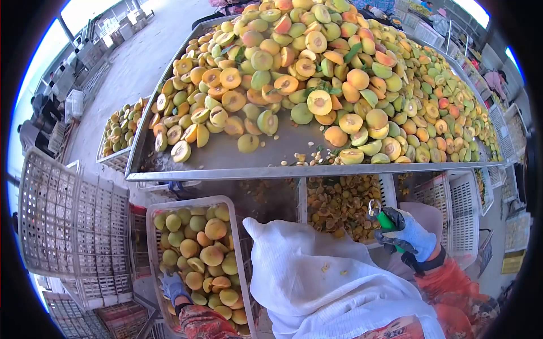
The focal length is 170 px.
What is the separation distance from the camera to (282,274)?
1.000 feet

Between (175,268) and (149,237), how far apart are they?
15.3 centimetres

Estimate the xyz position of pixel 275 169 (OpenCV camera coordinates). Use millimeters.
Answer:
(5, -9, 391)

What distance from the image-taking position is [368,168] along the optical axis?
1.226ft

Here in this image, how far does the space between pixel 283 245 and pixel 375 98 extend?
0.449 meters

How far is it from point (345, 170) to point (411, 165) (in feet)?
0.675

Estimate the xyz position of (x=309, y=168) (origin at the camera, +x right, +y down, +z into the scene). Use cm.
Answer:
(8.2, -1.3, 38.7)

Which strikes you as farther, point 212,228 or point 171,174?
point 212,228

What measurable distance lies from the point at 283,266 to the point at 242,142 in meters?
0.318

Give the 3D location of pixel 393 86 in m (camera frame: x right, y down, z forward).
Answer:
(0.374, -0.273, 0.396)

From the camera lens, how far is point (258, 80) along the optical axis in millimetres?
427

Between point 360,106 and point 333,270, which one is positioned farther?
point 360,106

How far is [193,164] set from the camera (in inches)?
18.13

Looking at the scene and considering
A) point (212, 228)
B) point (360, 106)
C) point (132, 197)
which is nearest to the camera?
point (360, 106)

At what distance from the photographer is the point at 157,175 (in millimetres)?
400

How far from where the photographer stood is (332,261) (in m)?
0.373

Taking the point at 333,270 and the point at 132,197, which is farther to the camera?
the point at 132,197

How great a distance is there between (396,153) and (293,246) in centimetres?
36.6

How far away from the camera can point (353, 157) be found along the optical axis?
0.393 m

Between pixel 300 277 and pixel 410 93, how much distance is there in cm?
69.0

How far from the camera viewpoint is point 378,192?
1.945ft

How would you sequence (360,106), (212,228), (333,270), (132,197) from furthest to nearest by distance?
(132,197) → (212,228) → (360,106) → (333,270)

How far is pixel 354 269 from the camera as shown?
37.5cm
